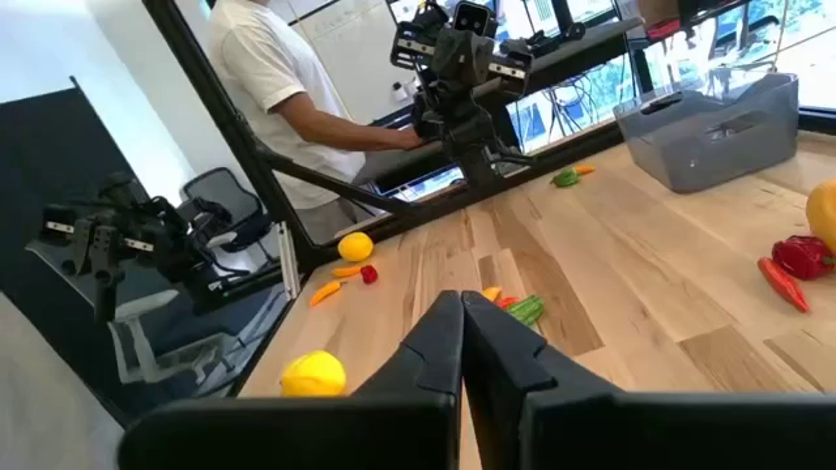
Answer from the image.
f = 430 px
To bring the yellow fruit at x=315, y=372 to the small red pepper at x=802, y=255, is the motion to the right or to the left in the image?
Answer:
right
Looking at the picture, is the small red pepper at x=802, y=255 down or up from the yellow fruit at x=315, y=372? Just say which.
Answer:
up
